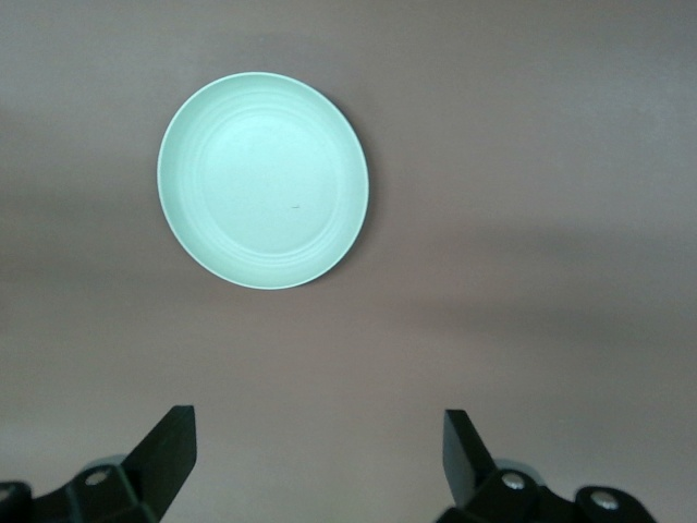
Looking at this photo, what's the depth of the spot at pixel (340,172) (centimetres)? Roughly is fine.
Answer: Roughly 45 cm
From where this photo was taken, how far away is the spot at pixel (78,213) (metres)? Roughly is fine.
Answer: Roughly 0.50 m
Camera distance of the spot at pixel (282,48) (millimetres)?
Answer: Roughly 426 mm
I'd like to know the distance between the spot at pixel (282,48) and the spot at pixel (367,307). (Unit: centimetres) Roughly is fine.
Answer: Roughly 29 cm
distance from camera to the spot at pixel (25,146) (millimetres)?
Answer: Roughly 481 mm
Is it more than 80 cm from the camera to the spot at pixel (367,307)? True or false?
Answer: False
